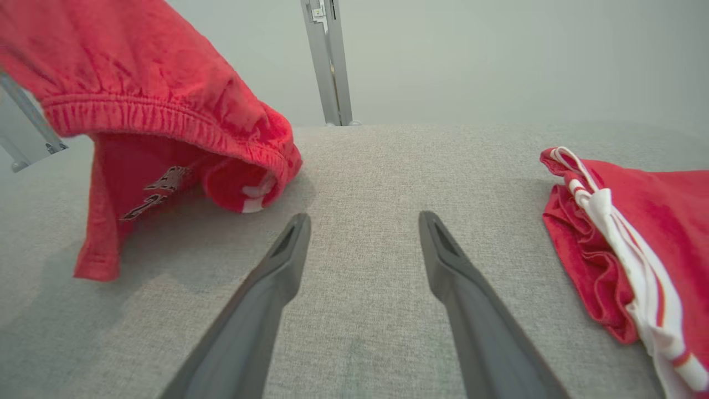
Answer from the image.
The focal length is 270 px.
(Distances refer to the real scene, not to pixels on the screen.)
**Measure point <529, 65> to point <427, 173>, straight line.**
49.0 cm.

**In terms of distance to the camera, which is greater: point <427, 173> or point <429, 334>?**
Point <427, 173>.

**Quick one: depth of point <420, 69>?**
61.0 cm.

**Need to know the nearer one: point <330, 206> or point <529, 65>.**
Point <330, 206>.

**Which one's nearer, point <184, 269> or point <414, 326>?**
Point <414, 326>.

